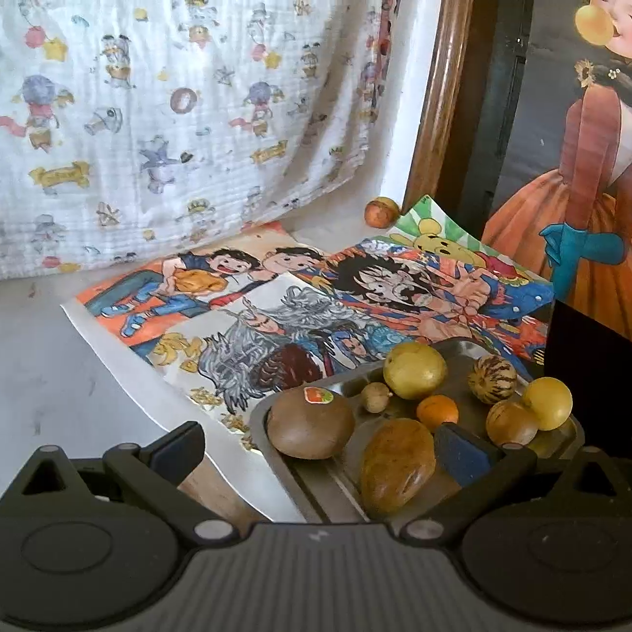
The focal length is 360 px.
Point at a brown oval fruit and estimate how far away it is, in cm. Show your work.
Pixel: (309, 420)
Edges: (268, 414), (352, 432)
Apparent size = √((352 − 268)² + (432 − 414)²) = 86 px
Physical size ≈ 6.2 cm
Depth = focal length × physical size ÷ apparent size = 360 × 6.2 ÷ 86 = 26.0 cm
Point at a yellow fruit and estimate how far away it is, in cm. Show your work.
Pixel: (414, 369)
Edges: (393, 349), (434, 390)
Apparent size = √((434 − 393)² + (390 − 349)²) = 58 px
Physical size ≈ 5.5 cm
Depth = focal length × physical size ÷ apparent size = 360 × 5.5 ÷ 58 = 34.1 cm
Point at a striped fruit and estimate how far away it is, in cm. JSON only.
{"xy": [493, 376], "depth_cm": 32.4}
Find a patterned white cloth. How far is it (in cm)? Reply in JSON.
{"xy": [93, 132], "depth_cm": 29.1}
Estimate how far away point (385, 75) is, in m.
0.631
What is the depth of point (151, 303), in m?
0.401
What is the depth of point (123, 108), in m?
0.300
